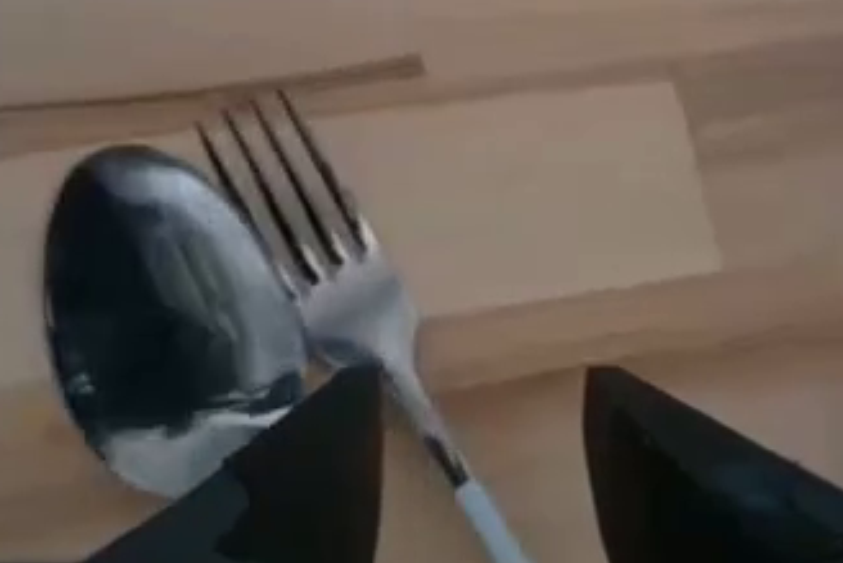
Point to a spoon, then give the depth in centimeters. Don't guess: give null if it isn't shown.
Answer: [163, 327], 13.3 cm
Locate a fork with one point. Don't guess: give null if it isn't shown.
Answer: [361, 317]
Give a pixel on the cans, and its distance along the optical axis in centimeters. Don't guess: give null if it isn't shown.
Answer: null
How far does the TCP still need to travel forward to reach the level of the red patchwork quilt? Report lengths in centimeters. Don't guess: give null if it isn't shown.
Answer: null
